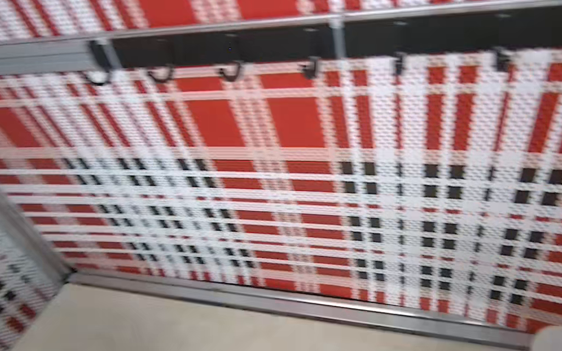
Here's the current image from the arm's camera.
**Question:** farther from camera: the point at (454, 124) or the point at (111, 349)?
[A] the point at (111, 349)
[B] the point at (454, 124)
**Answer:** [A] the point at (111, 349)

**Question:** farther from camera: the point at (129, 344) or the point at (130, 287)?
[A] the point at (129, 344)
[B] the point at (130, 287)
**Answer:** [B] the point at (130, 287)

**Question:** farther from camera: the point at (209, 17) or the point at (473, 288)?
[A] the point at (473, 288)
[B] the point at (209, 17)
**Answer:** [A] the point at (473, 288)

